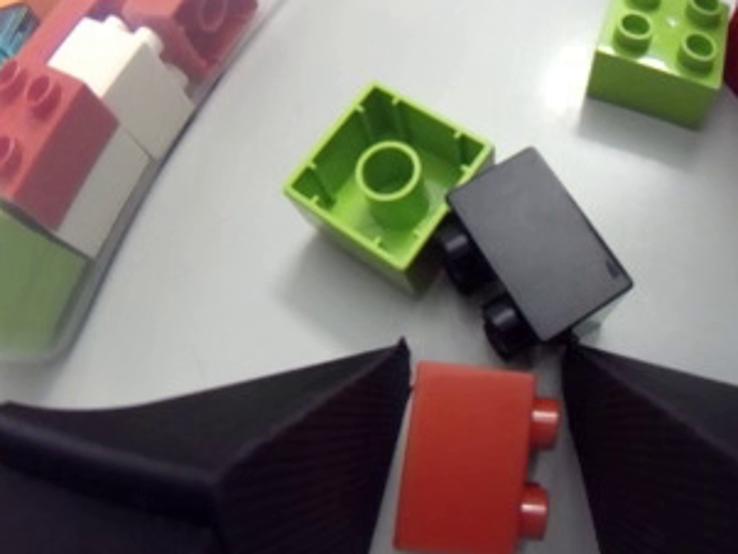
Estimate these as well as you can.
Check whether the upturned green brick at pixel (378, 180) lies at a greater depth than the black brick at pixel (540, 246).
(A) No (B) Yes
B
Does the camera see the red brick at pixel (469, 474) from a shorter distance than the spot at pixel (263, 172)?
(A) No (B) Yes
B
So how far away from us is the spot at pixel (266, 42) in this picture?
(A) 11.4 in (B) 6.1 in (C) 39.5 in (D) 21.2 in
B
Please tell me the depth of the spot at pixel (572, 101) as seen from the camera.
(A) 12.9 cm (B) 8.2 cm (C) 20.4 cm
A
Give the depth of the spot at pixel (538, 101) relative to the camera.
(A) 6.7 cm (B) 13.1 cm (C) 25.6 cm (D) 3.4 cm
B
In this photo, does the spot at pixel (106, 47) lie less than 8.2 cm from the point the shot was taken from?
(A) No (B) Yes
A
